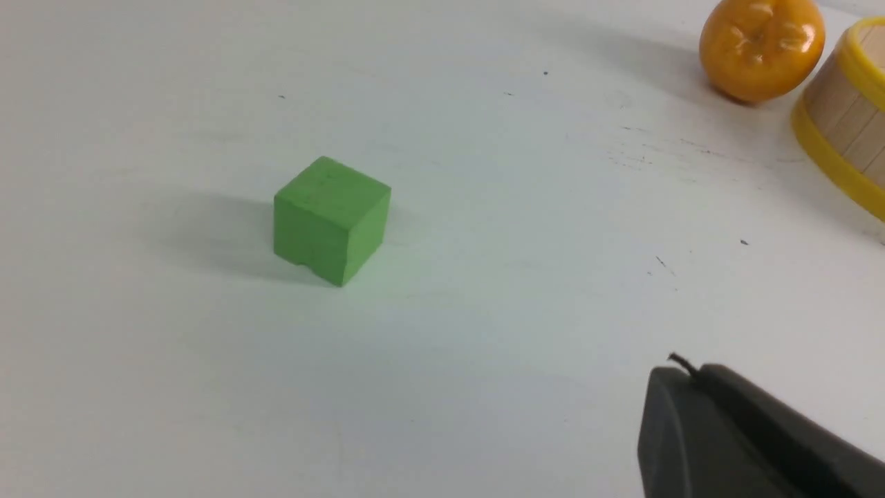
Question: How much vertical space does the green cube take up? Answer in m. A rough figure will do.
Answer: 0.03

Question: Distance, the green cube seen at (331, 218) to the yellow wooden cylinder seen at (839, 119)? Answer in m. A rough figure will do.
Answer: 0.35

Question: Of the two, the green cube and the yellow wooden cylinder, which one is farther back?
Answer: yellow wooden cylinder

